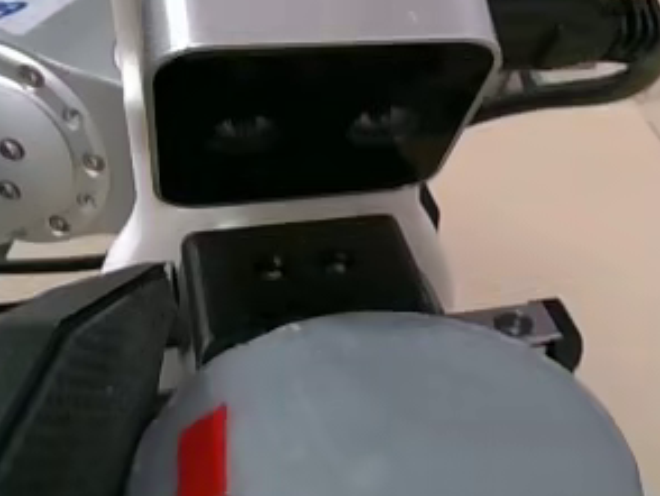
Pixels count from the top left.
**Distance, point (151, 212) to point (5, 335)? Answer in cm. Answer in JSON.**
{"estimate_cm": 6.8}

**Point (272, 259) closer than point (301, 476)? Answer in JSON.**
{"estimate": false}

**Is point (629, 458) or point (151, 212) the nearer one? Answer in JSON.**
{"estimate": "point (629, 458)"}

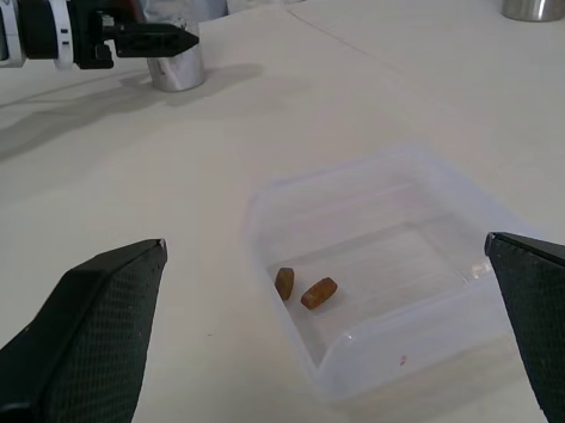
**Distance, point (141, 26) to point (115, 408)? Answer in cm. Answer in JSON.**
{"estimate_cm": 39.8}

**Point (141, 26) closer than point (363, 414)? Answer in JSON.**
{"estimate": false}

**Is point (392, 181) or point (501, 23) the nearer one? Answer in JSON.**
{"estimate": "point (392, 181)"}

